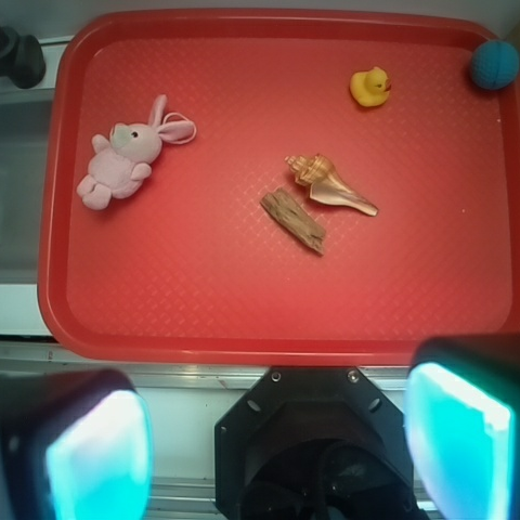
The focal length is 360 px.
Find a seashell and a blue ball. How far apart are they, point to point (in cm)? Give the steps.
Seashell: at (326, 182), depth ≈ 27.1 cm
Blue ball: at (494, 64), depth ≈ 28.4 cm
Offset across the image ≈ 18.0 cm
Depth offset = 28.4 - 27.1 = 1.3 cm
Straight-line distance = √(offset across the image² + depth offset²) = √(18.0² + 1.3²) = 18.0 cm
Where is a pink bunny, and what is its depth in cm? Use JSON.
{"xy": [124, 155], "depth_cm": 26.6}
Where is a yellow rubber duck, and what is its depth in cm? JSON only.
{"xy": [372, 88], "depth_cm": 28.7}
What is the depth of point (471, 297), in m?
0.289
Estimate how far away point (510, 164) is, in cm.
29.7
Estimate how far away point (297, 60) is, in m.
0.306
